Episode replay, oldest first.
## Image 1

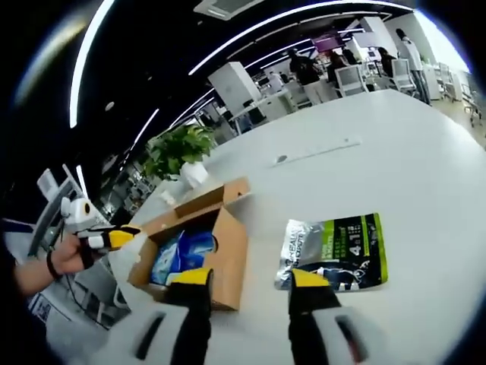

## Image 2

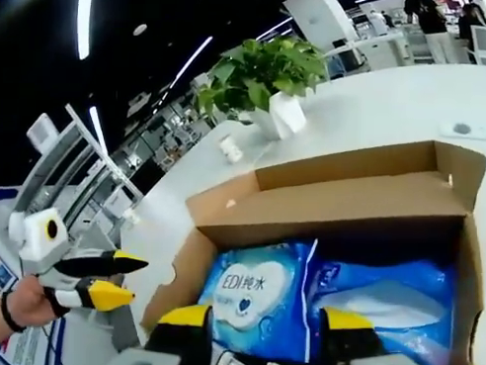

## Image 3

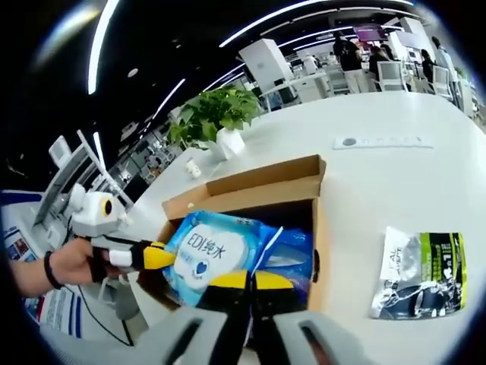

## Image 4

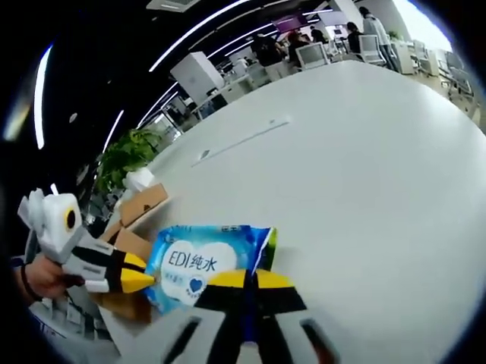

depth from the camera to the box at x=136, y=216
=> 24.6cm
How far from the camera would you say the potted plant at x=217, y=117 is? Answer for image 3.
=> 51.0cm
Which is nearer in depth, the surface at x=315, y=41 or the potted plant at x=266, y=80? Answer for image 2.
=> The potted plant at x=266, y=80
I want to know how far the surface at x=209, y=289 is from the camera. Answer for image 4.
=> 7.8cm
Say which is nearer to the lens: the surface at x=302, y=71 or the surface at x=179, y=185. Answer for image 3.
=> The surface at x=179, y=185
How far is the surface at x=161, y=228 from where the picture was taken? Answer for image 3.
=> 51.2cm
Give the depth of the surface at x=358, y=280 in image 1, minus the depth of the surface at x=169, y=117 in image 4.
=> -499.6cm
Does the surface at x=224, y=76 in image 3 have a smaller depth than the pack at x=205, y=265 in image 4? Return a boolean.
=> False
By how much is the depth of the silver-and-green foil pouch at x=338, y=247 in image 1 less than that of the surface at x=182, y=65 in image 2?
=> 476.3cm
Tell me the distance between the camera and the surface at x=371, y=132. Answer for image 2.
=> 35.8cm
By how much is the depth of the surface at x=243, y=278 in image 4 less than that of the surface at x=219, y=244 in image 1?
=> 13.3cm
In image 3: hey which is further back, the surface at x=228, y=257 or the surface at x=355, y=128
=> The surface at x=355, y=128
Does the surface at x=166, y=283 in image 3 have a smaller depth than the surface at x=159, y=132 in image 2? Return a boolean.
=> True
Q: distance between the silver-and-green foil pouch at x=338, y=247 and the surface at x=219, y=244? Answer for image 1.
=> 17.2cm
